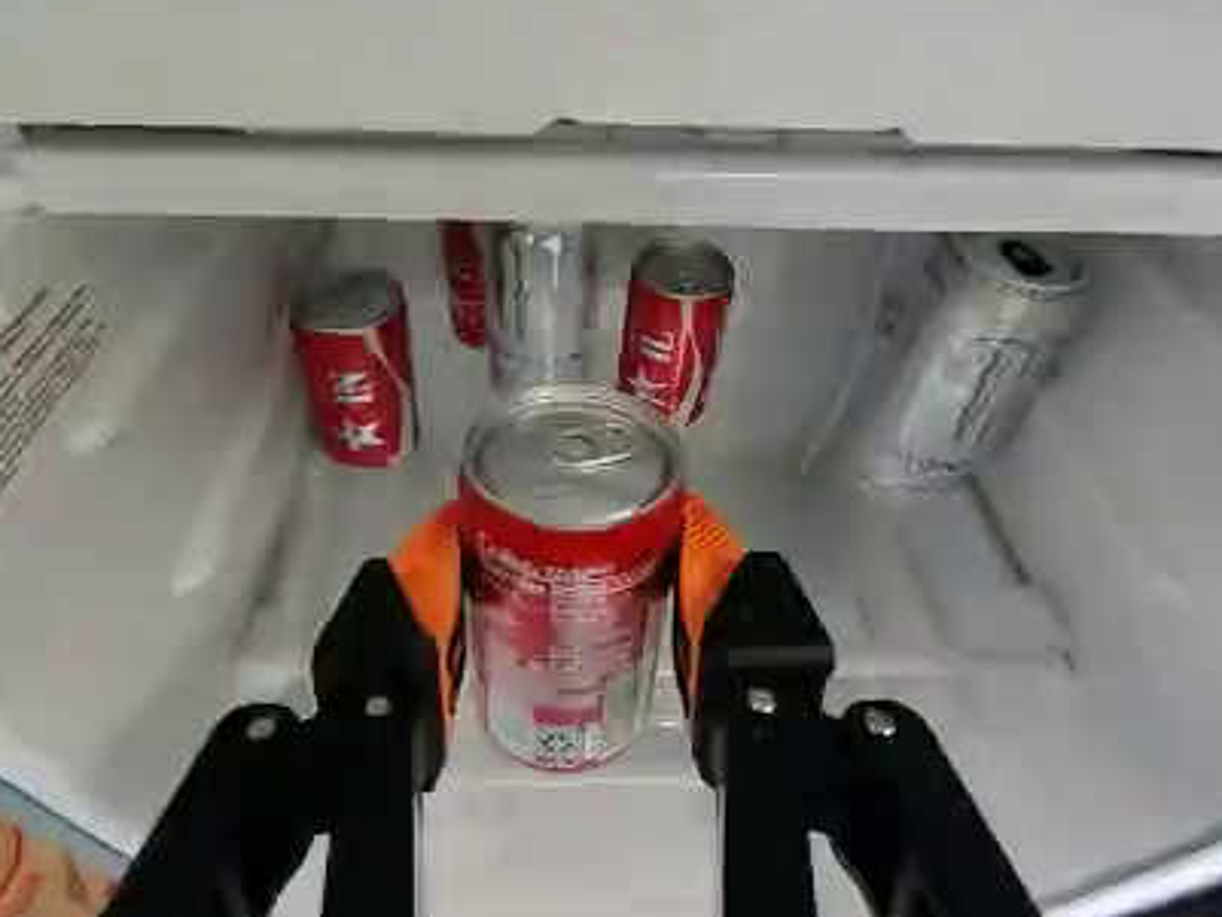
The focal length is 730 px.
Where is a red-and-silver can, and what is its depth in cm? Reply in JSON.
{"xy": [571, 476], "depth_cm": 17.2}
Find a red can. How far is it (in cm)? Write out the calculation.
Location: (678, 284)
Edges: (626, 319), (718, 340)
Apparent span = sqrt((718 - 626)^2 + (340 - 319)^2) = 94 px
Actual span ≈ 5.2 cm
Distance from the camera = focal length * actual span / apparent span = 730 * 5.2 / 94 = 40.4 cm
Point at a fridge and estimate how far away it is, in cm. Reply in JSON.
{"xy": [28, 522], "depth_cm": 19.5}
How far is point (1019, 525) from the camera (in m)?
0.39
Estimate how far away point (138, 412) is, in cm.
24.4
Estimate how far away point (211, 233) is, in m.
0.29
